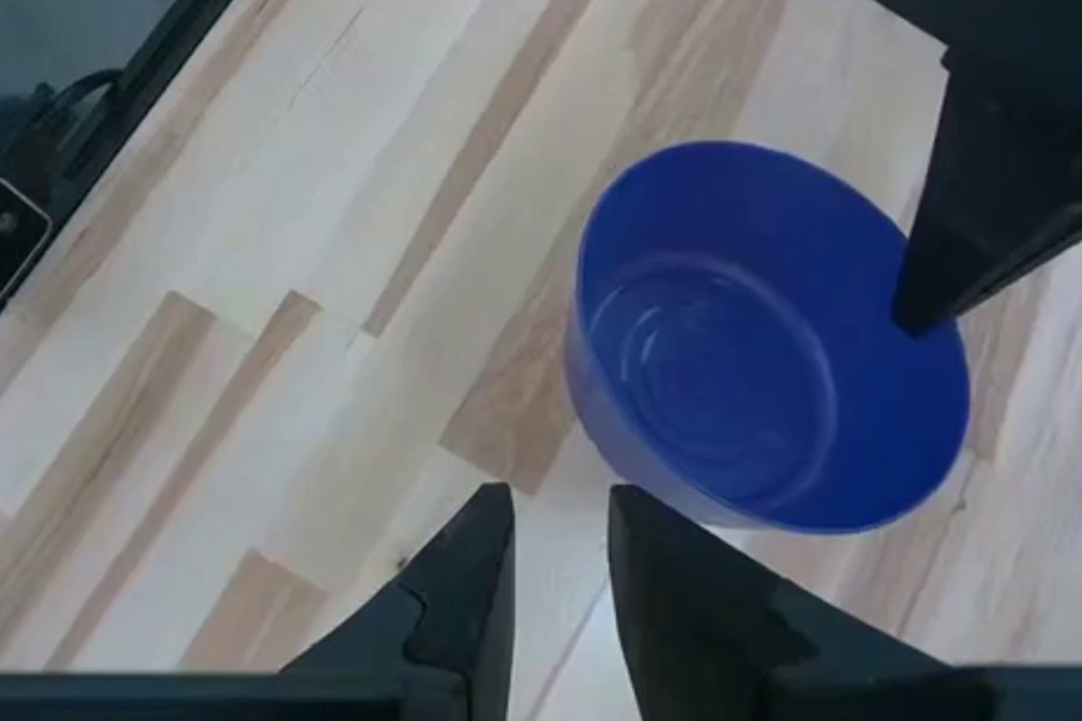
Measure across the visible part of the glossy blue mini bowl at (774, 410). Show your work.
True size ≈ 11.0 cm
Edge pixels: (575, 308), (966, 373)
Apparent size = √((966 - 575)² + (373 - 308)²) = 396 px
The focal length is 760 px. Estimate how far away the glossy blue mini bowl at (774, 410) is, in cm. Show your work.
Distance from the camera = focal length · true size / apparent size = 760 · 11.0 / 396 = 21.1 cm
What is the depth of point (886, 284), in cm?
22.7
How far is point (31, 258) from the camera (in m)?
0.307
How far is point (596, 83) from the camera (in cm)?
35.2
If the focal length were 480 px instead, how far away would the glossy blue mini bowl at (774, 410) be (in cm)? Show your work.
Distance from the camera = focal length · true size / apparent size = 480 · 11.0 / 396 = 13.3 cm
